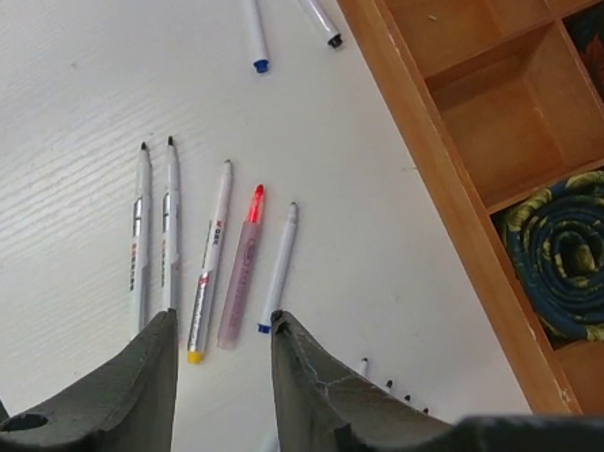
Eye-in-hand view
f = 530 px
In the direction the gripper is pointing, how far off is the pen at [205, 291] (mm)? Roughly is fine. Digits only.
112
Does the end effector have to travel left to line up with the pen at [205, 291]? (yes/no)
Yes
